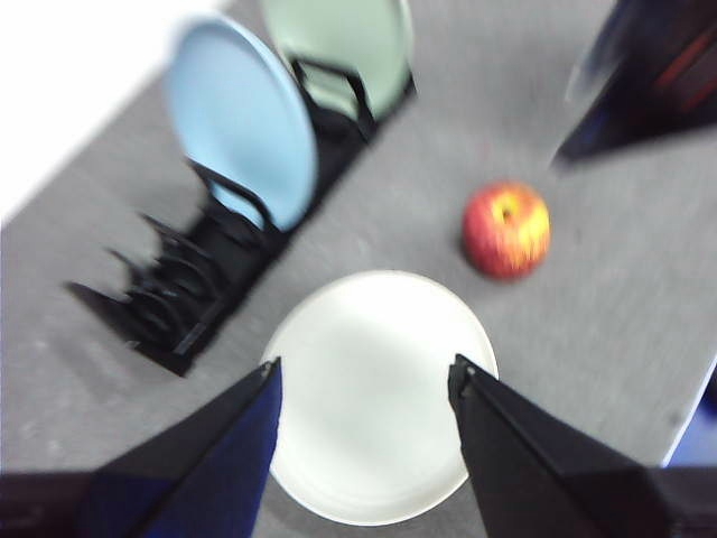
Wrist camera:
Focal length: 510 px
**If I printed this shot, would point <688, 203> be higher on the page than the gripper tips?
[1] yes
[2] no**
1

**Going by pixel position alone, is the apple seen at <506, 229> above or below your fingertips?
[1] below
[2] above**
2

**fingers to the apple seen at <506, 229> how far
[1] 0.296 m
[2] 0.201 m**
1

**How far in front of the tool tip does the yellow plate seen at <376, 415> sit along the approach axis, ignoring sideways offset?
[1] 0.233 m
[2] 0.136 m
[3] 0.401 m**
1

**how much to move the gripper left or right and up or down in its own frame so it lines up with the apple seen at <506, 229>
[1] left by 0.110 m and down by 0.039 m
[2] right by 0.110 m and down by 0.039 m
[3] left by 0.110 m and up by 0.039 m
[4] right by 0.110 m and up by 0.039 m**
2

